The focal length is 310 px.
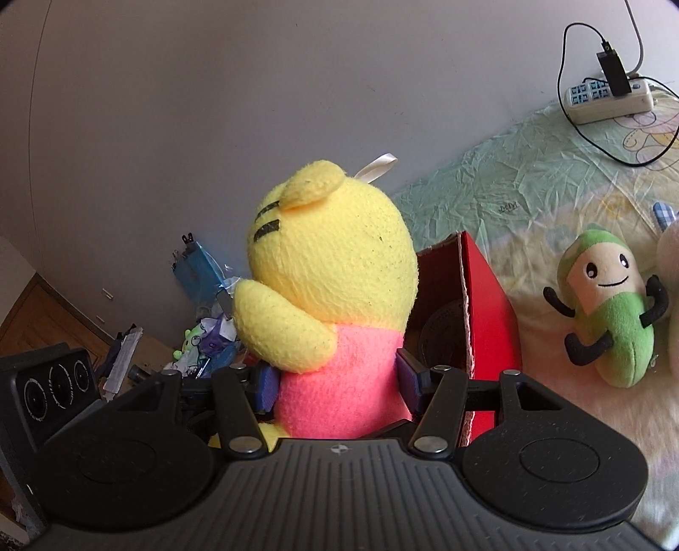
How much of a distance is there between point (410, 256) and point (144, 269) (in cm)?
134.3

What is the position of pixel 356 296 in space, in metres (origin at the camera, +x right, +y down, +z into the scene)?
(0.006, 0.008, 0.114)

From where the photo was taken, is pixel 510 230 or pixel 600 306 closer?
pixel 600 306

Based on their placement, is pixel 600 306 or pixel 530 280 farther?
pixel 530 280

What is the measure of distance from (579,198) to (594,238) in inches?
6.24

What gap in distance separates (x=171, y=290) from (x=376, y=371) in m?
1.322

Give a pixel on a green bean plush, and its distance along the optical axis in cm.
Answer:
(610, 313), 16.0 cm

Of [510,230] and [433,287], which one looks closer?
[433,287]

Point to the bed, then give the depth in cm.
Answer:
(509, 203), 40.4 cm

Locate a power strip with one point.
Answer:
[606,100]

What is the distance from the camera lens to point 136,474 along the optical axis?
4.1 centimetres

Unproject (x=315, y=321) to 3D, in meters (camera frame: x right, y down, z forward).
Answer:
(-0.009, 0.017, 0.113)

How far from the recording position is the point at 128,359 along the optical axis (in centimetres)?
104.2

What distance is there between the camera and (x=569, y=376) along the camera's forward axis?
0.209 metres

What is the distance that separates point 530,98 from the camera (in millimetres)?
461

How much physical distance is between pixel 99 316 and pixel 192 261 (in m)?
1.559

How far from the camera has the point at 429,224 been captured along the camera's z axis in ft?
1.708

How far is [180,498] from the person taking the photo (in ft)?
0.127

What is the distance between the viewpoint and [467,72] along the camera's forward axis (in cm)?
46.6

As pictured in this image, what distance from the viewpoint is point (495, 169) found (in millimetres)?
474
